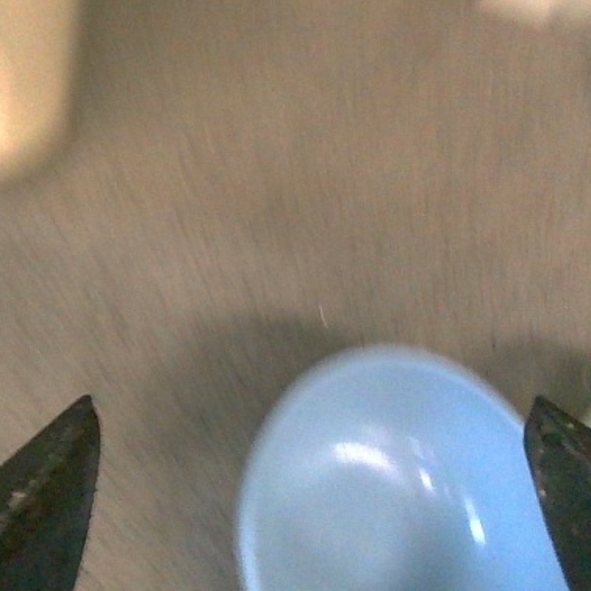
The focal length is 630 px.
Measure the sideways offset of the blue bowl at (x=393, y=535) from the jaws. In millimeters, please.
Right 63 millimeters.
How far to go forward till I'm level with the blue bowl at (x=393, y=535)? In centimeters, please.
~13 centimeters.
